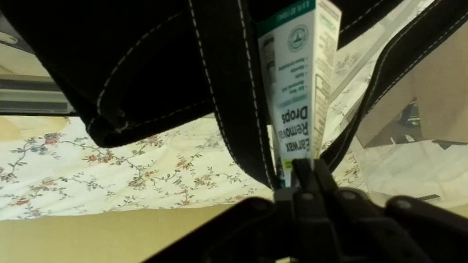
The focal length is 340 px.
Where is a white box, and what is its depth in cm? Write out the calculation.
Pixel: (292, 86)
Edge pixels: (264, 85), (330, 91)
Apparent size = sqrt((330 - 264)^2 + (91 - 85)^2) = 66 px
Real size: about 3.4 cm
Depth = focal length * real size / apparent size = 340 * 3.4 / 66 = 17.5 cm
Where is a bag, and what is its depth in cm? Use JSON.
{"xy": [155, 63], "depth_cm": 19.2}
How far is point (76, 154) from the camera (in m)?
0.632
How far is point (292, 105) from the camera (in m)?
0.166
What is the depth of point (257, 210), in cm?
11.5
